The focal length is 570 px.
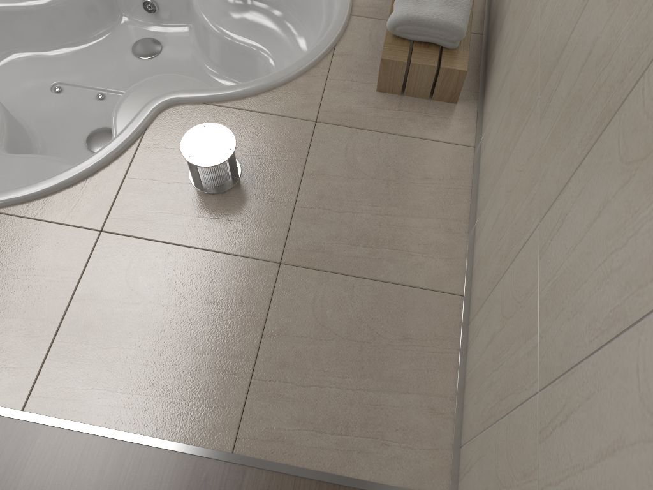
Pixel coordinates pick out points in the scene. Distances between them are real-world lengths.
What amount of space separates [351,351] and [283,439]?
26 cm

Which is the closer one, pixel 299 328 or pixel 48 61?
pixel 299 328

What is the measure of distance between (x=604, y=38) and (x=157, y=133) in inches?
50.0

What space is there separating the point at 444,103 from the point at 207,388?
113 cm

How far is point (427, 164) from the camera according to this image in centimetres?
168

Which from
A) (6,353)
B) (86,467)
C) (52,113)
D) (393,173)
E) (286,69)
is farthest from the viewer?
(52,113)

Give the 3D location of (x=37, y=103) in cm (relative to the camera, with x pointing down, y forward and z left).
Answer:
(-64, 258, 132)

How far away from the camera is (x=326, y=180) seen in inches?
64.7

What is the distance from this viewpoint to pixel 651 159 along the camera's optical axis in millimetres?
629

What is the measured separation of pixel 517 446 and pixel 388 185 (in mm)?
892

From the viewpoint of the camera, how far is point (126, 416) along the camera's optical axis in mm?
1308

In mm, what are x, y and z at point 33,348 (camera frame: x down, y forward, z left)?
(253, 1379, 715)

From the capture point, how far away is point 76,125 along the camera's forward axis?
99.5 inches

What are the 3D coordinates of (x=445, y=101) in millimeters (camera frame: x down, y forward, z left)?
(-457, 1796, -378)

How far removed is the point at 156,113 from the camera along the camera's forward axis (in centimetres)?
174

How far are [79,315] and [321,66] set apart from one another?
107cm

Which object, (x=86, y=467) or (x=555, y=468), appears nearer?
(x=555, y=468)

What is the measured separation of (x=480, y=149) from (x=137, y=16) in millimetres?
1992

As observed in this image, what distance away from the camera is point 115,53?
2746mm

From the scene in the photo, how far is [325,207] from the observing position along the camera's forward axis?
5.24 ft

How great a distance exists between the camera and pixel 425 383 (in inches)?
53.7

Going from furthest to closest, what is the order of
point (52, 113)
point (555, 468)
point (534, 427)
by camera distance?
point (52, 113)
point (534, 427)
point (555, 468)

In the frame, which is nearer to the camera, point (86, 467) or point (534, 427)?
point (534, 427)
